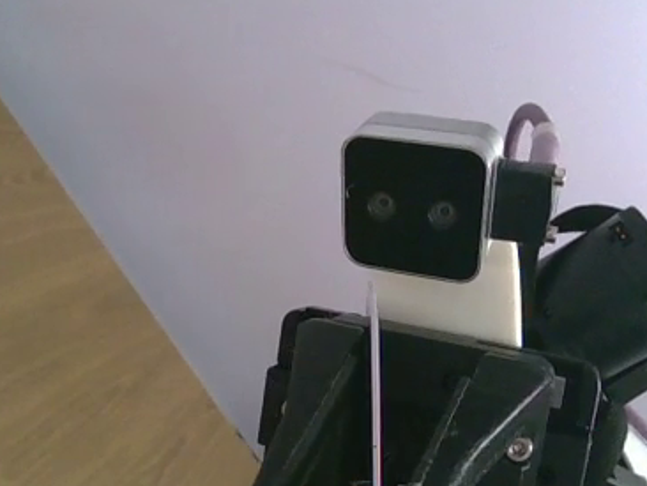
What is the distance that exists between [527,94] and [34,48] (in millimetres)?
501

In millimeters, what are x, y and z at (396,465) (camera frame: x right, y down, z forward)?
(21, 63, 192)

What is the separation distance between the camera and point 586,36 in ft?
2.04

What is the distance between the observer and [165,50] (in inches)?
28.10

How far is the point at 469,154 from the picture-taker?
0.595 feet

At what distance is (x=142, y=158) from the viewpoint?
73.9 cm

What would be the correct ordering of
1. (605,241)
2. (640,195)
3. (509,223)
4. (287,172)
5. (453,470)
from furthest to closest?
(287,172)
(640,195)
(605,241)
(509,223)
(453,470)

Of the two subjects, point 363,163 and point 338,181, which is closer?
point 363,163

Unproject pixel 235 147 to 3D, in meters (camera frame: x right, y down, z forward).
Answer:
(-0.087, -0.096, 0.715)

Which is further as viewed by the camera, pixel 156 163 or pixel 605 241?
pixel 156 163

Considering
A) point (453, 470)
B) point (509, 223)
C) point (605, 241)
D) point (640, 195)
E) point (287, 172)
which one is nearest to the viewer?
point (453, 470)

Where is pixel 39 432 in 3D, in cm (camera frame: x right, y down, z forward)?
(-20.6, 13.8, 51.1)

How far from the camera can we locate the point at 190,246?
2.446 feet

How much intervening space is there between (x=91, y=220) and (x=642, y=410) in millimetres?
609

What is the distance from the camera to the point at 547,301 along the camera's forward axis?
26.5 centimetres

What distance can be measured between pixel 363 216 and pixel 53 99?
640 mm

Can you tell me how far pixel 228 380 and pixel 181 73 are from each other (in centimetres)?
32.7

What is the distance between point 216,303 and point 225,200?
0.11 m

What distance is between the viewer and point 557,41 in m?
0.63

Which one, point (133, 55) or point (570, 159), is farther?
point (133, 55)

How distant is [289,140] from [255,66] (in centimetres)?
7.8

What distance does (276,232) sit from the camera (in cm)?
72.3

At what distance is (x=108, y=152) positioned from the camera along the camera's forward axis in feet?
2.45
